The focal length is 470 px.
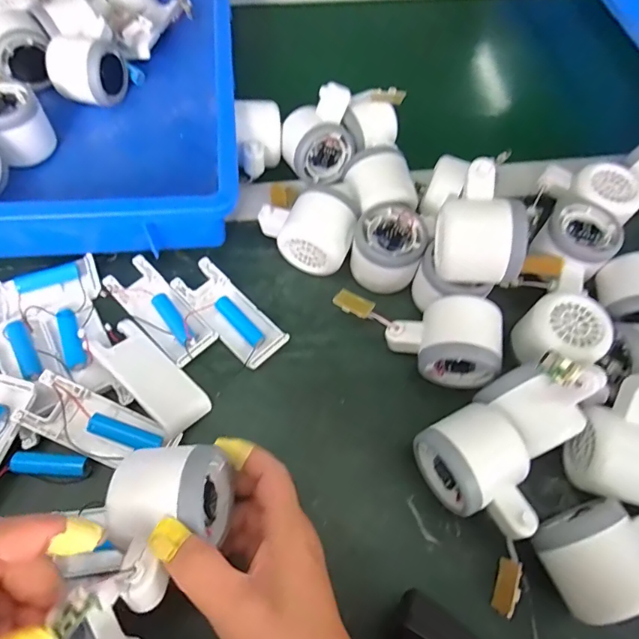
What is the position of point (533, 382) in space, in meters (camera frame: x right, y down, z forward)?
(0.143, 0.042, 0.311)

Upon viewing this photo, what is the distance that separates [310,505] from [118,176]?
34.6 cm

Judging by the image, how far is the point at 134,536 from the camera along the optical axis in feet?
0.799

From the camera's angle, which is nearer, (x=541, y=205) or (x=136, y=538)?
(x=136, y=538)

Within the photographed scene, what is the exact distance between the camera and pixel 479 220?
311 mm

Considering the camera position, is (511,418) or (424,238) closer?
(511,418)

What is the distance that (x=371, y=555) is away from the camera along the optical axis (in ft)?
1.040

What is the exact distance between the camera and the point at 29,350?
36.0 centimetres

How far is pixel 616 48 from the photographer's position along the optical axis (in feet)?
1.985

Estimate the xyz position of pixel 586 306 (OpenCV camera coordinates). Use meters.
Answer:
(0.200, -0.010, 0.350)

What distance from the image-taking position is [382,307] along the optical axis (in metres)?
0.404

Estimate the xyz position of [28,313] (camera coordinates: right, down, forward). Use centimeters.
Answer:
(-22.9, -0.5, 36.7)

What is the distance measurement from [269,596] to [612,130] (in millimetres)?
691

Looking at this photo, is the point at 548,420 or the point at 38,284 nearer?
the point at 548,420

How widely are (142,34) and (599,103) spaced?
1.914 feet

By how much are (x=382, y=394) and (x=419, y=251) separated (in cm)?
11.7

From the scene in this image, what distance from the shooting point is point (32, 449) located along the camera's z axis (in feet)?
1.073

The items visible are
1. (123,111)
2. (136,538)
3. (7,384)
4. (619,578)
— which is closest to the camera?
(136,538)

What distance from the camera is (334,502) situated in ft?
1.080

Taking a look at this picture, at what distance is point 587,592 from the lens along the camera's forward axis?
27.5cm

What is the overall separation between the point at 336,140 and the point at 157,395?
0.269 m

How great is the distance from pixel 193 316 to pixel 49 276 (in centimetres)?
12.8

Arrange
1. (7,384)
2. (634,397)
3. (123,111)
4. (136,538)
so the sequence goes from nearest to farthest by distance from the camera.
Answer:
(136,538) → (634,397) → (7,384) → (123,111)
